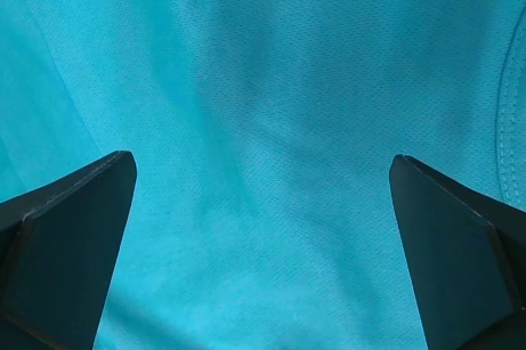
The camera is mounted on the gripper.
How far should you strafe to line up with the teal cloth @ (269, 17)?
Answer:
Right by 3 millimetres.
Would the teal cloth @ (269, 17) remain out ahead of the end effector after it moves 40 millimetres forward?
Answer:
Yes.
